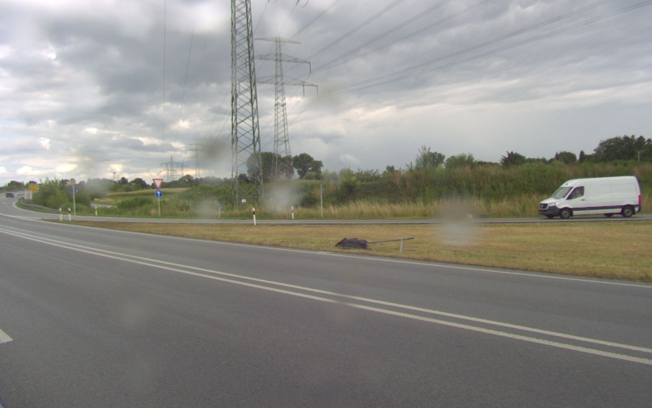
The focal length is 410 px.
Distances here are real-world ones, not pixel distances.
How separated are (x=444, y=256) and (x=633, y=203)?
2244cm

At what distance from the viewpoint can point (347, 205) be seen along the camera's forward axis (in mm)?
38813

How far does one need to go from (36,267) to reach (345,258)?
25.3ft

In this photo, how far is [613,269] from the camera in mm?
9128

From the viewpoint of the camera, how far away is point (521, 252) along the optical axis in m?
12.0

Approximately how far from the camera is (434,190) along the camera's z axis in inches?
1498

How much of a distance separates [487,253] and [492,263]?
267 cm

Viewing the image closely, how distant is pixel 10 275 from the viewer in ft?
28.2

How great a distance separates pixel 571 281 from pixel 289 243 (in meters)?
9.94

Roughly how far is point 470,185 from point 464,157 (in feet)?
145

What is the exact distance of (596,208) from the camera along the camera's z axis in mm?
26618

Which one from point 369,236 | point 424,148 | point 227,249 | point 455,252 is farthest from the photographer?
point 424,148

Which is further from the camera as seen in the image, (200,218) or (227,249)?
(200,218)

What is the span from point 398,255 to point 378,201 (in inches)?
1064

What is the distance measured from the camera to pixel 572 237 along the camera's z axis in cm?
1586

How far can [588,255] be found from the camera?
10.8 m

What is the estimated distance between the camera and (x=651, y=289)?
717 cm

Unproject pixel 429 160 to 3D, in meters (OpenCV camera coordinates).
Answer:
(18.49, -7.55, 73.49)

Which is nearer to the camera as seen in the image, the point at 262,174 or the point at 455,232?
the point at 455,232

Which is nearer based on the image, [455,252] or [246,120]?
[455,252]

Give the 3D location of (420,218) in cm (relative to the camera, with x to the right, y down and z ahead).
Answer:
(708, 107, 3065)

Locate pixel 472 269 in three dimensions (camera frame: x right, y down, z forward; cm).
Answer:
(317, 138, 896)

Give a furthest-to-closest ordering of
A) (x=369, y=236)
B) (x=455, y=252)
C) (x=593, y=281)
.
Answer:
1. (x=369, y=236)
2. (x=455, y=252)
3. (x=593, y=281)
